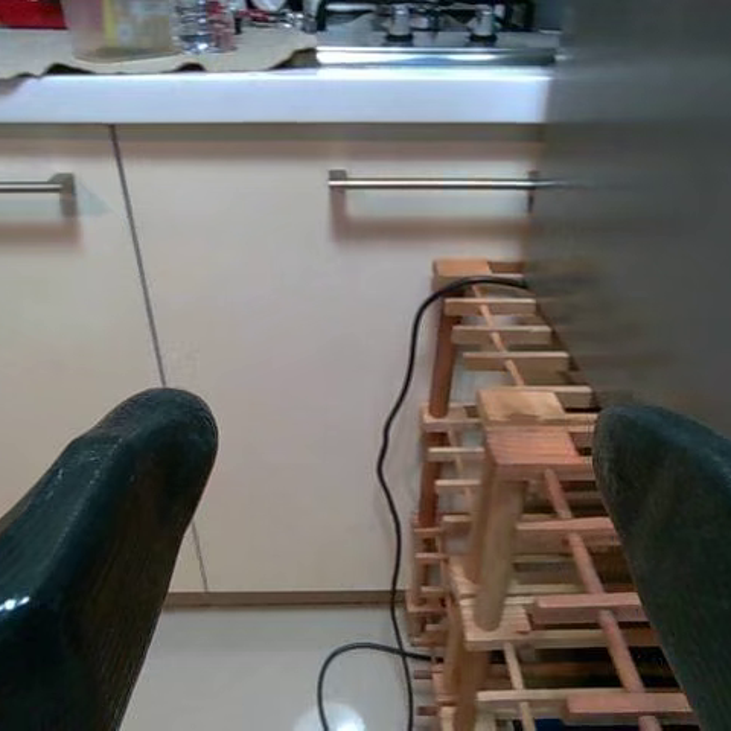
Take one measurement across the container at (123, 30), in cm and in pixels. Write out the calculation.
True size ~ 8.6 cm
Edges: (70, 30), (169, 30)
Apparent size = 169 - 70 = 99 px
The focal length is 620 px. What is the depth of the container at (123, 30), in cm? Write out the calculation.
Depth = focal length * true size / apparent size = 620 * 8.6 / 99 = 53.9 cm
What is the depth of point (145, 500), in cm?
7.5
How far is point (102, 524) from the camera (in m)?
0.065
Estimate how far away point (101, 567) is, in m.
0.064
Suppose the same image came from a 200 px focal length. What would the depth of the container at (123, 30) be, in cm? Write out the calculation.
Depth = focal length * true size / apparent size = 200 * 8.6 / 99 = 17.4 cm
